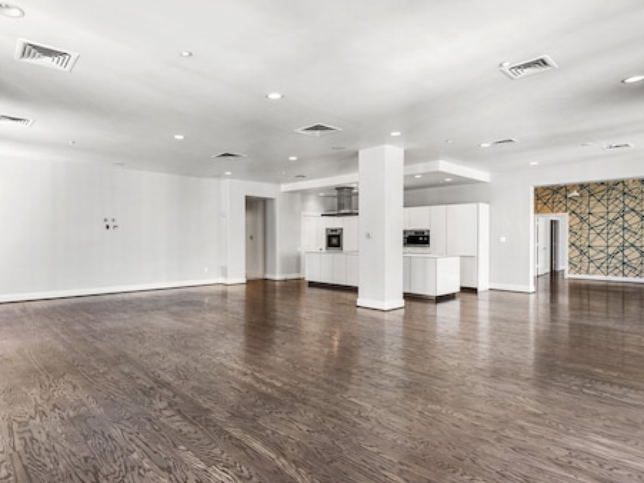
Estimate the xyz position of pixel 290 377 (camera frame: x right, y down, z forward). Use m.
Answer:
(-0.28, 1.16, 3.48)

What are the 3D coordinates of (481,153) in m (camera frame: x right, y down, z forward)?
(2.81, -1.57, 7.70)

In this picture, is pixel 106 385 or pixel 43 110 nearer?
pixel 106 385

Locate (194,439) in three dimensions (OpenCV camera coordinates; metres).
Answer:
(-0.76, 1.17, 2.36)

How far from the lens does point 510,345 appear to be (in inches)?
191

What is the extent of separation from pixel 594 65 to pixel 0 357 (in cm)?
618

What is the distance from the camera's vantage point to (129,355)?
4.00 m

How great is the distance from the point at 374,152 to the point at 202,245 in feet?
17.0

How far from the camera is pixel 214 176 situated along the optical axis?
9827mm

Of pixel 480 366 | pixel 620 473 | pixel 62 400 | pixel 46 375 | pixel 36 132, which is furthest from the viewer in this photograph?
pixel 36 132

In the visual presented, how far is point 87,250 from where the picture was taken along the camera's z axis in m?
7.98

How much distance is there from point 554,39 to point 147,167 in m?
7.50

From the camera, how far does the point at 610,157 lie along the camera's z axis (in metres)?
8.43

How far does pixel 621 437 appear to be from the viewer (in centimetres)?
265

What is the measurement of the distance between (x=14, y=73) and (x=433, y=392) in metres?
4.59

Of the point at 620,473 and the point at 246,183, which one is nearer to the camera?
the point at 620,473

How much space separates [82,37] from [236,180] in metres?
7.44

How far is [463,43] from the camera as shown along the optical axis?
3280mm

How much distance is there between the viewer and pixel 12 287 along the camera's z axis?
699 cm

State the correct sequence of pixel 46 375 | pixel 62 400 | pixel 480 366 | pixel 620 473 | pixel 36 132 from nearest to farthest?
pixel 620 473
pixel 62 400
pixel 46 375
pixel 480 366
pixel 36 132

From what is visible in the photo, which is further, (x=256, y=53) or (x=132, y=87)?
(x=132, y=87)

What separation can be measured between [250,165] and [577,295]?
743 centimetres

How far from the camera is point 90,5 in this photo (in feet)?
8.15
